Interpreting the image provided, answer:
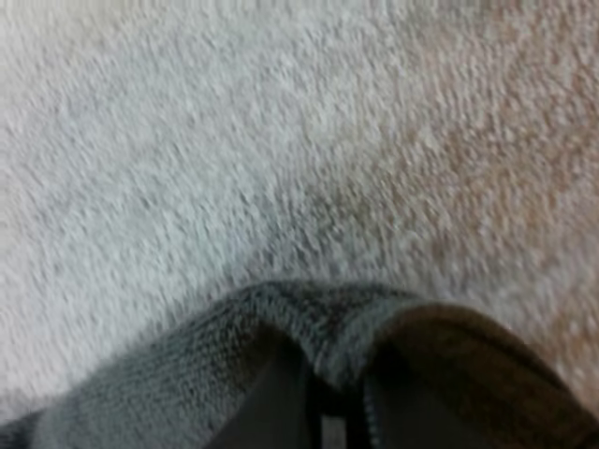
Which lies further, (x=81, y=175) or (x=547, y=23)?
(x=81, y=175)

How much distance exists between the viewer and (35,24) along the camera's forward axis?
20.4 cm

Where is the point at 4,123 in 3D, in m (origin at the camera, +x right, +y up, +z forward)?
(-0.116, 0.042, 0.220)

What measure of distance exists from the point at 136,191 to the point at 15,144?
60mm

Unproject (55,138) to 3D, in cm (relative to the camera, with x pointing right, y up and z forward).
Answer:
(-9.2, 3.5, 21.0)

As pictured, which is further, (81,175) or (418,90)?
(81,175)

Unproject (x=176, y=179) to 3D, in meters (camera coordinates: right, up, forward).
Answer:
(-0.043, 0.018, 0.188)

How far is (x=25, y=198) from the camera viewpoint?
0.714 ft

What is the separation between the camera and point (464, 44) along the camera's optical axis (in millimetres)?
145

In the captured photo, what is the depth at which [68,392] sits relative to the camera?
21.6cm

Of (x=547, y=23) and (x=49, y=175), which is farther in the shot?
(x=49, y=175)

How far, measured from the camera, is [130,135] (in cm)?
19.5

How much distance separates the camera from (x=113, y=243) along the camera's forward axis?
7.97 inches

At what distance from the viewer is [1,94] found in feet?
0.71

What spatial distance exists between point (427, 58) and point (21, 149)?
156 mm

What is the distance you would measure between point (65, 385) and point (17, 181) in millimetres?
80

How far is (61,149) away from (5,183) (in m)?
0.03

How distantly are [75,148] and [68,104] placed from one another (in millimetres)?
16

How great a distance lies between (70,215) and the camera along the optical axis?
0.21 metres

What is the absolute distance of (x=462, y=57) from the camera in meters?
0.14

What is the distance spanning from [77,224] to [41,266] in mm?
25
